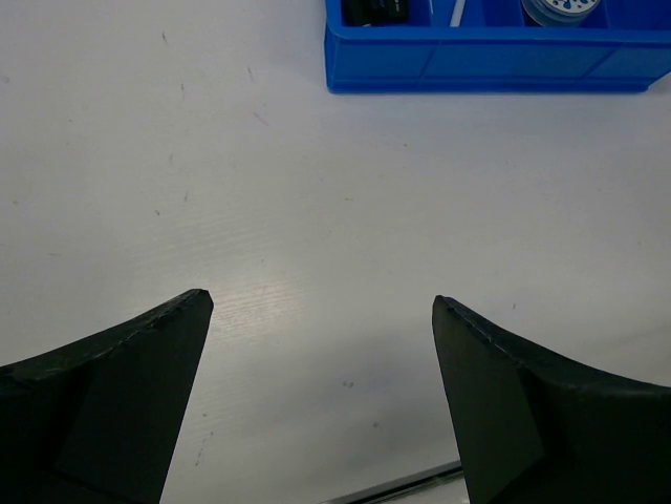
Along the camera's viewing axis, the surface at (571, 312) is 0.373 m out.
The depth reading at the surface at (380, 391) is 0.344 m.
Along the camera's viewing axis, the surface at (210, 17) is 0.392 m out.
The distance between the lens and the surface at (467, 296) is 0.366 m.
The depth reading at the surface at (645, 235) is 0.395 m.
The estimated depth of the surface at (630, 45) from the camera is 0.346 m.
